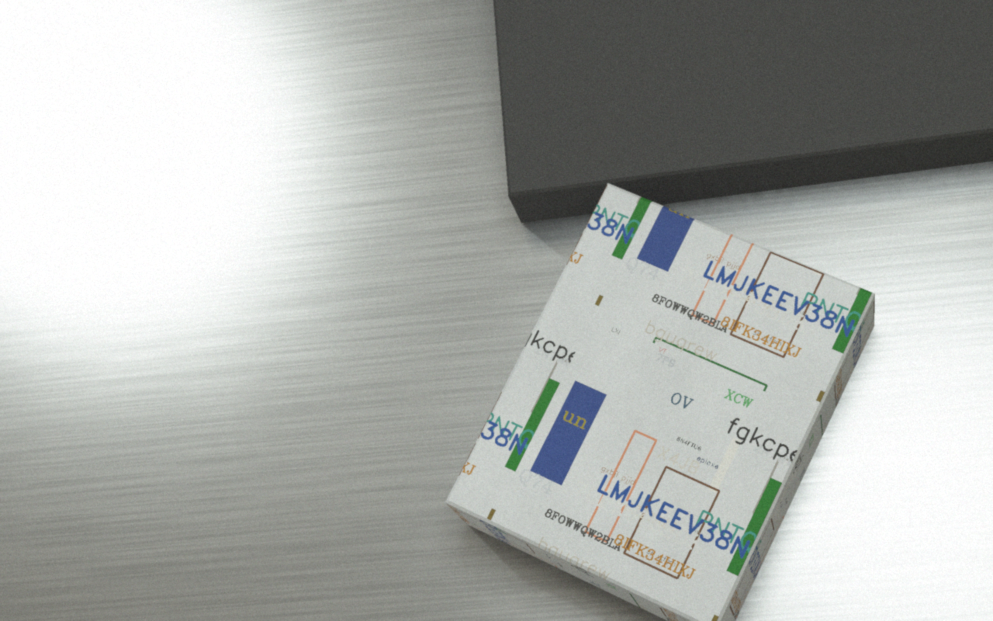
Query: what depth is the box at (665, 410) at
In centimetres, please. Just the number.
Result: 49.2
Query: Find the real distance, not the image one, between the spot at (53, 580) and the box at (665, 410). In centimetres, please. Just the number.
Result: 18.1
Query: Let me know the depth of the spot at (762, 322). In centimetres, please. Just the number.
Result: 49.4
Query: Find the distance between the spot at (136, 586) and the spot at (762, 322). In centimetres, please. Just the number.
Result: 18.9
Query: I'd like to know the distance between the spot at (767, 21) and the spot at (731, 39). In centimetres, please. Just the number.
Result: 1.1
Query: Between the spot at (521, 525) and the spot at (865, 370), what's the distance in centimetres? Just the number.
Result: 10.4
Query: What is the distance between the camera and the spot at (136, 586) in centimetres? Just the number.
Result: 53.5
